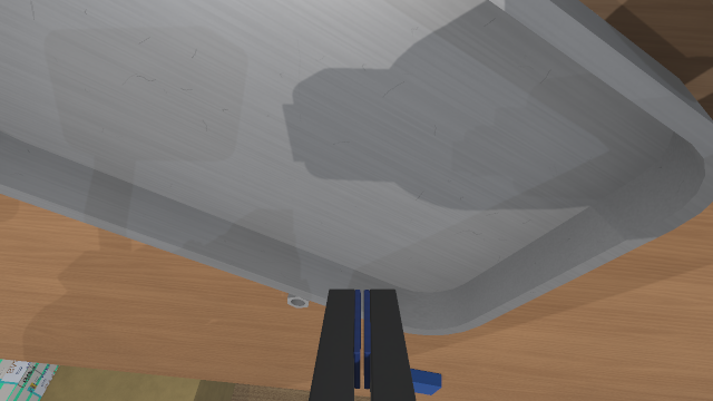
What's the range from the camera to point (261,27) (cm)? No need to be exact. Leave out the unit. Answer: 13
In this picture, how far from the camera is point (59,28) (cm)? No need to be exact. Leave out the unit. Answer: 13
How far back from the lens is point (455,116) (cm)? No need to be exact. Leave out the unit. Answer: 14
What's the z-distance of the nut at (298,301) from the camera (cm)? No need to be exact. Leave out the unit. Answer: 25
distance camera the tray at (354,140)
(Unit: cm) No need to be exact. Leave out the unit. Answer: 16
Estimate depth: point (184,353). (Unit: cm) No need to be exact. Leave out the unit. Answer: 35
Compute the depth of point (637,175) in camera coordinates. (Unit: cm) No need to be exact. Leave out the unit. Answer: 16
